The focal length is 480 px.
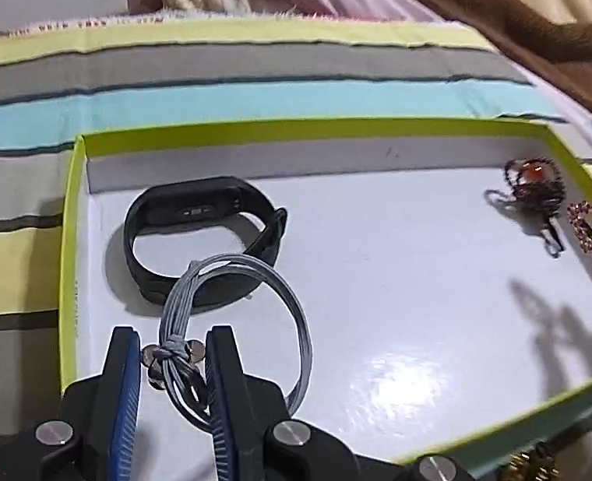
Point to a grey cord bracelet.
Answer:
[244, 288]

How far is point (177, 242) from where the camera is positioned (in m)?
0.20

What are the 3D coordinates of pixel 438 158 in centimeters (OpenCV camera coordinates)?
(8.3, -4.5, 26.4)

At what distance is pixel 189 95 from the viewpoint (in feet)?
0.90

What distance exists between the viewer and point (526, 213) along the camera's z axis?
26.0 centimetres

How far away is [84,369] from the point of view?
14.2 centimetres

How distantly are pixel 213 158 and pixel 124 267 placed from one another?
6.7cm

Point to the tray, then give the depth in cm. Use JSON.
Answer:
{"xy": [68, 265], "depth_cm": 14.5}

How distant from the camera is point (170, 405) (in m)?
0.15

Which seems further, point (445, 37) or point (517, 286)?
point (445, 37)

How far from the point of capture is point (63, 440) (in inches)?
2.67

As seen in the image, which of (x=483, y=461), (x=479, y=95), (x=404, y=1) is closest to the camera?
(x=483, y=461)

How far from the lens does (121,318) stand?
0.551 feet

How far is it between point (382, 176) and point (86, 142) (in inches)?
5.94

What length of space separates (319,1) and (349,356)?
18.43 inches

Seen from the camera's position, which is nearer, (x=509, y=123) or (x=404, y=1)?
(x=509, y=123)

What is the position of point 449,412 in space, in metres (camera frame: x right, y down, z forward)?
(0.062, 0.065, 0.172)

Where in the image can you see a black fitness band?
(201,237)

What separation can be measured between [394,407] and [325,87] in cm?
21.3

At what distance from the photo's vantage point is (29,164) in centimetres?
21.2
